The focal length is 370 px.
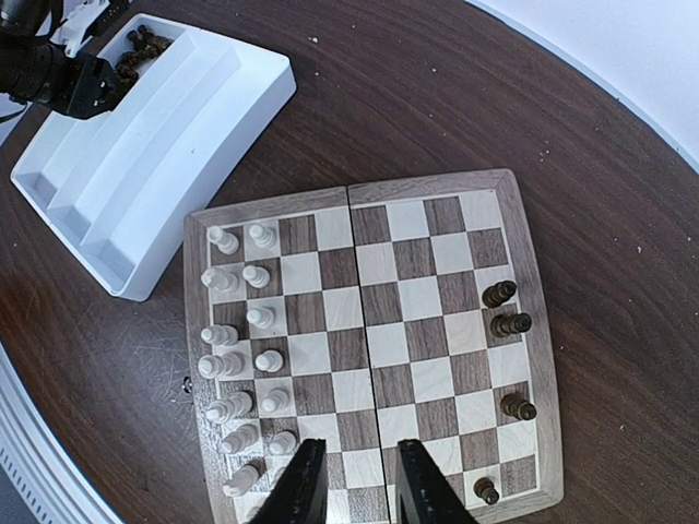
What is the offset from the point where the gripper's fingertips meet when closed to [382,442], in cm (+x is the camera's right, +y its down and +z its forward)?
(1.9, 7.9, 15.5)

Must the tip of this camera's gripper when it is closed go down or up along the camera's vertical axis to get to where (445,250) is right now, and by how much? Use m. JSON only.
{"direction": "up", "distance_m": 0.061}

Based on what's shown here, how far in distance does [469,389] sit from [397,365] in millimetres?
57

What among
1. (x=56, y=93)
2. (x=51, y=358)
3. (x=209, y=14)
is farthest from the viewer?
(x=209, y=14)

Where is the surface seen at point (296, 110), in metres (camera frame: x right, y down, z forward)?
(-0.058, -0.146, 0.344)

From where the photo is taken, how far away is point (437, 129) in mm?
332

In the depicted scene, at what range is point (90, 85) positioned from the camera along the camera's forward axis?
0.276 m

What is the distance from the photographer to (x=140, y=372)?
0.291m

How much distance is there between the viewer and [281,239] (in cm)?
28.7

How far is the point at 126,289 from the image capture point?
0.893 feet

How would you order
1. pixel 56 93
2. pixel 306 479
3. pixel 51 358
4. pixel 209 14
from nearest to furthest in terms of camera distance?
pixel 306 479, pixel 56 93, pixel 51 358, pixel 209 14

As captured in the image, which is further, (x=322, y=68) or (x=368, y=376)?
(x=322, y=68)

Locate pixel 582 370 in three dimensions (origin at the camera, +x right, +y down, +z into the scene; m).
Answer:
(0.200, 0.098, 0.273)

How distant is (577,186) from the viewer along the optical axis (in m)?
0.313

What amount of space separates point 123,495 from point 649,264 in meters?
0.569

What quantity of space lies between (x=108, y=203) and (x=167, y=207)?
0.062m

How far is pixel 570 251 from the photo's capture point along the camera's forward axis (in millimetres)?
298

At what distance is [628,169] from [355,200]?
0.980 feet

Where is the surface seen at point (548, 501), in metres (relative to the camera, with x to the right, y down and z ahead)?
(0.157, 0.197, 0.227)

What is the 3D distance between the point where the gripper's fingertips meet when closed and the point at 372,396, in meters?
0.170

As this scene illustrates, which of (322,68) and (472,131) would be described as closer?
(472,131)

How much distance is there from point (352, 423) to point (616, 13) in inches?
18.95

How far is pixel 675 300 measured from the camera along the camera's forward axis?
0.280 meters

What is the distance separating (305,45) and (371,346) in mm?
327

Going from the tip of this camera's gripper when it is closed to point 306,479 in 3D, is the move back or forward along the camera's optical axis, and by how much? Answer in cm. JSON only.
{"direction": "back", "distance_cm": 2.1}

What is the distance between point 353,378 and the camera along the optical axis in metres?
0.260
